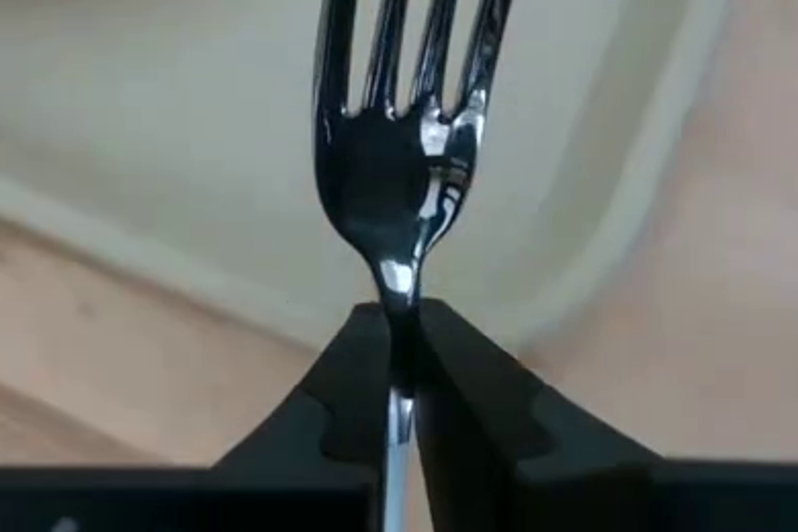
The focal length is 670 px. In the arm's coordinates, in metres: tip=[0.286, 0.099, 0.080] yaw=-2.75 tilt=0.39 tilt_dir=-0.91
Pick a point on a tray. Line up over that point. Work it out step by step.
Tray: at (68, 76)
Where the gripper would land: (391, 283)
Error right in the picture ≈ -0.101 m
Error up in the picture ≈ 0.063 m
Picture right, in the arm's axes = (cos(yaw), sin(yaw)) = (cos(-2.75), sin(-2.75)) = (-0.924, -0.382)
Picture up, in the arm's axes = (-sin(yaw), cos(yaw)) = (0.382, -0.924)
Move = error right × picture right + error up × picture up = -0.101 × (-0.924, -0.382) + 0.063 × (0.382, -0.924) = (0.117, -0.020) m
New position = tip + move = (0.286, 0.099) + (0.117, -0.020) = (0.403, 0.079) m
Distance to move = √(0.117² + (-0.020)²) = 0.119 m
Lined up before moving (within 0.02 m)? 0.119 ≥ 0.02, so no
